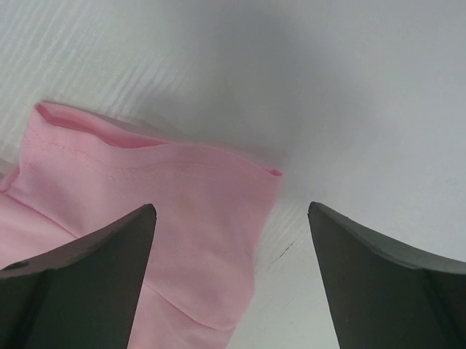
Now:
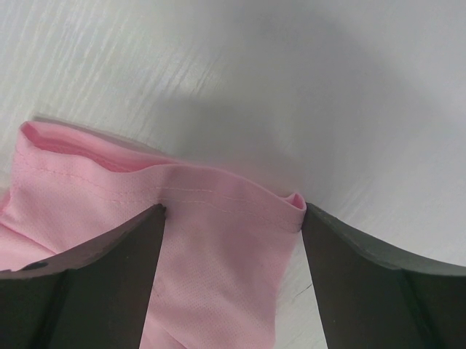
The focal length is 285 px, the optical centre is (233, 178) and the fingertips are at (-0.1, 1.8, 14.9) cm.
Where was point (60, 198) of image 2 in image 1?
[67, 173]
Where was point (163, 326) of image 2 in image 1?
[155, 289]
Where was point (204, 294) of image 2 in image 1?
[193, 254]
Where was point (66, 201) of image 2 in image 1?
[72, 175]
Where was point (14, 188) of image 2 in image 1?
[23, 164]
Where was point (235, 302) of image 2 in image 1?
[221, 258]
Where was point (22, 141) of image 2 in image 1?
[36, 118]
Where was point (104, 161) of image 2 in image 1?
[107, 138]
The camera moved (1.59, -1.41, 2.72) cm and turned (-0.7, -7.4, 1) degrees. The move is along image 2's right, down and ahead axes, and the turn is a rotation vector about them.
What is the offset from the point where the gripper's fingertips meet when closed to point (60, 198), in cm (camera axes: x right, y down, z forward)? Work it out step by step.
Same point in image 1: (67, 173)
Lens distortion: small
Without the rotation = (67, 173) rotated by (0.7, 7.4, -1) degrees = (113, 172)
Parallax in x = 113 - 60 = 53 px
Pixels from centre = 113 - 233 = -120 px
Depth = (focal length × move right - pixels from centre × move ahead) / parallax = (285 × 1.59 - (-120) × 2.72) / 53 = (453.15 - (-326.4)) / 53 = 779.55 / 53 = 14.7 cm
Right of the camera = (x - centre x) × depth / focal length = (60 - 233) × 14.7 / 285 = -8.9 cm
Down from the camera = (y - centre y) × depth / focal length = (198 - 178) × 14.7 / 285 = 1.0 cm
Offset = (right, down, depth) - fingertips = (-8.9, 1.0, 14.7) - (-0.1, 1.8, 14.9) = (-8.8, -0.8, -0.2) cm
Between the fingers? no
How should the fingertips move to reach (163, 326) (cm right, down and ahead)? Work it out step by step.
Same point in image 1: (155, 289)
Lens distortion: small
Without the rotation = (155, 289) rotated by (0.7, 7.4, -1) degrees = (196, 283)
Parallax in y = 283 - 326 = -43 px
Pixels from centre = 283 - 178 = 105 px
Depth = (focal length × move down - pixels from centre × move ahead) / parallax = (285 × (-1.41) - 105 × 2.72) / (-43) = (-401.85 - 285.6) / (-43) = -687.45 / (-43) = 16.0 cm
Right of the camera = (x - centre x) × depth / focal length = (163 - 233) × 16.0 / 285 = -3.9 cm
Down from the camera = (y - centre y) × depth / focal length = (326 - 178) × 16.0 / 285 = 8.3 cm
Offset = (right, down, depth) - fingertips = (-3.9, 8.3, 16.0) - (-0.1, 1.8, 14.9) = (-3.8, 6.5, 1.1) cm
Between the fingers? no
